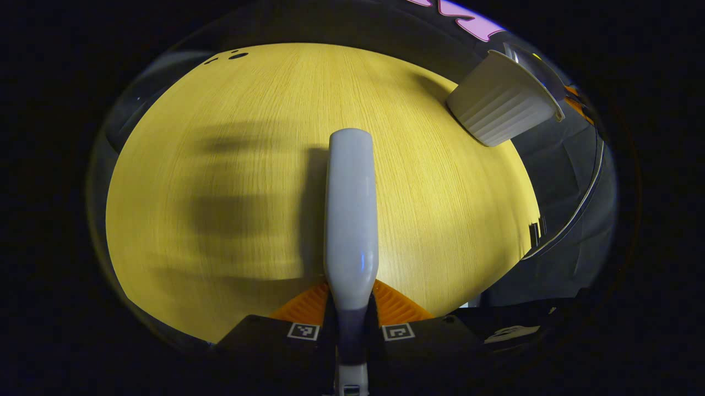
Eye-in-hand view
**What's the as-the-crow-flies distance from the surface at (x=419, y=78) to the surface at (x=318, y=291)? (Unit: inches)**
20.0 inches.

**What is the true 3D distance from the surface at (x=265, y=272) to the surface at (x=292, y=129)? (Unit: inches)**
6.5 inches.

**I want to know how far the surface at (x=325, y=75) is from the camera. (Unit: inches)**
8.5 inches.

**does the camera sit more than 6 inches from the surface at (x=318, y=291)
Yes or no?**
No.

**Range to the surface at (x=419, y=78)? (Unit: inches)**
12.3 inches.

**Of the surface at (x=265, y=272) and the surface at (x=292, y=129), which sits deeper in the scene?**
The surface at (x=292, y=129).

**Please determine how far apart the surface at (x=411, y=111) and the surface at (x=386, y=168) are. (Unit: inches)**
5.7 inches.

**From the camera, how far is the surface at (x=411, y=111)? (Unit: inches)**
9.5 inches.

